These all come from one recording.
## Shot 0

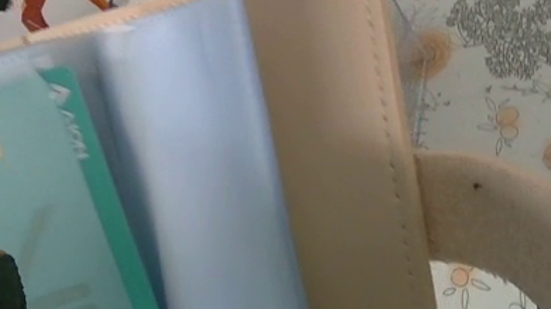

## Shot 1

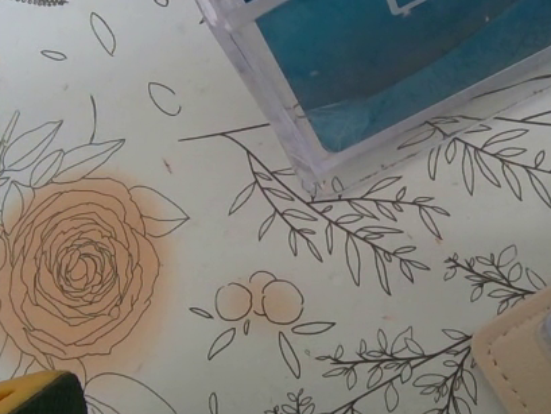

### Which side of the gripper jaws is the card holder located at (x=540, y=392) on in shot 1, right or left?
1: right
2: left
1

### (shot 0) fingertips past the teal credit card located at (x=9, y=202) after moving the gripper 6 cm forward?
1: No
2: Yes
2

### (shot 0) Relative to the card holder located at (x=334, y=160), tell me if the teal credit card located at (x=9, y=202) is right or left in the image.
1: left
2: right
1

